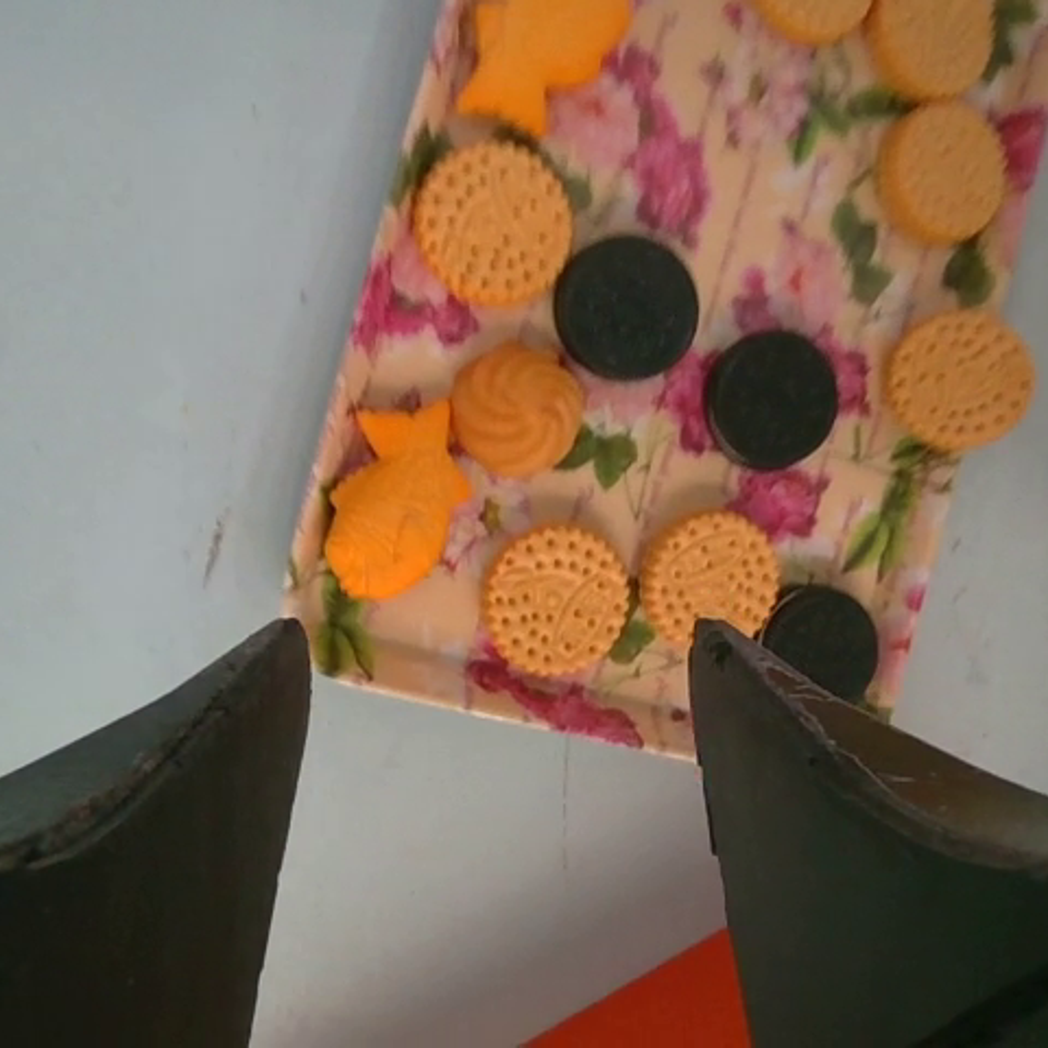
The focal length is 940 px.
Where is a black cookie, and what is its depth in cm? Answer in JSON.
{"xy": [627, 306], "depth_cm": 29.1}
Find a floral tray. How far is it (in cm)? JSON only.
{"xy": [710, 147], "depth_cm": 30.7}
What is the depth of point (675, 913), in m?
0.328
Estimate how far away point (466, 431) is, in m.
0.284
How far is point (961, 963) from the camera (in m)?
0.061
